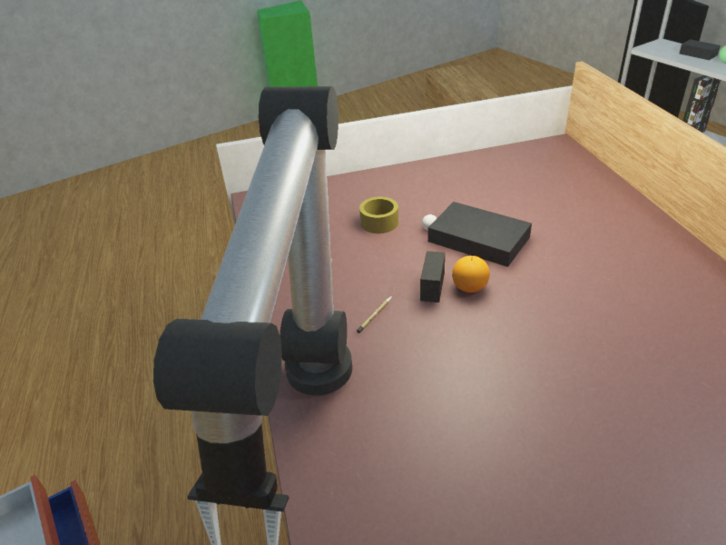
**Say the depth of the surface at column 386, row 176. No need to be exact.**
~1.7 metres

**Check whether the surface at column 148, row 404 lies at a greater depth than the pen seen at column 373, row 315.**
yes

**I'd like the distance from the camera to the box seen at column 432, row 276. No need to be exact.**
~1.3 metres

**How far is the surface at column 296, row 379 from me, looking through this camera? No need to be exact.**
~1.1 metres

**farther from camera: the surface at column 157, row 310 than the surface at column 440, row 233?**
yes

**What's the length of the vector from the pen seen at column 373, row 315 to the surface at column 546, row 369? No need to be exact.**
~0.4 metres

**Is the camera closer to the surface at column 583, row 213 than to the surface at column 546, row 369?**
no

